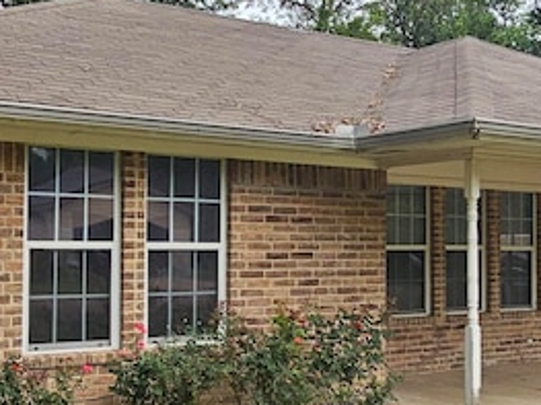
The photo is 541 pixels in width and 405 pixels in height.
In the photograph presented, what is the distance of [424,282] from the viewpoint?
1011 cm

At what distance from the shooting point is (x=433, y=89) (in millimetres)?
8618

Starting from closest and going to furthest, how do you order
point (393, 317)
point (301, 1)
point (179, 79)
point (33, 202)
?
point (33, 202) → point (179, 79) → point (393, 317) → point (301, 1)

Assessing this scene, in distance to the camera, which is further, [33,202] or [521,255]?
[521,255]

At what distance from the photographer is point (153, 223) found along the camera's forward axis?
278 inches

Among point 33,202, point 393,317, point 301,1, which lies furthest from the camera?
point 301,1

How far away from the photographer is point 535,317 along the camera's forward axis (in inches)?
432

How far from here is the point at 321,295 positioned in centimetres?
785

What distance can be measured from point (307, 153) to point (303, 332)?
161cm

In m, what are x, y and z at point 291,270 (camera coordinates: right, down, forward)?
(0.19, 0.61, 7.66)

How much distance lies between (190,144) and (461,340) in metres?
5.02

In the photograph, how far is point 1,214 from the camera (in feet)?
20.6

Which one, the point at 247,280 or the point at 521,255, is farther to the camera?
the point at 521,255

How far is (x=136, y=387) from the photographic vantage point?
20.7 ft

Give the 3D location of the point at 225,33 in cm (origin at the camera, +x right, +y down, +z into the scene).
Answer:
(-53, -200, 1019)

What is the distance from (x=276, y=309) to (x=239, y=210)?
3.06ft

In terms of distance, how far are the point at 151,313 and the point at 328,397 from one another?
165cm

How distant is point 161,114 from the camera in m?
6.59

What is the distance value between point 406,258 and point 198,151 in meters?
3.79

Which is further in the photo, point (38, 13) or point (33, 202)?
point (38, 13)

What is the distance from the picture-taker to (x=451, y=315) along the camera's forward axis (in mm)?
10297

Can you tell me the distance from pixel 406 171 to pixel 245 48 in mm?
2328

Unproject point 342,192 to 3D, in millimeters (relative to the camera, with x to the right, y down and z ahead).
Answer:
(678, -96, 8013)
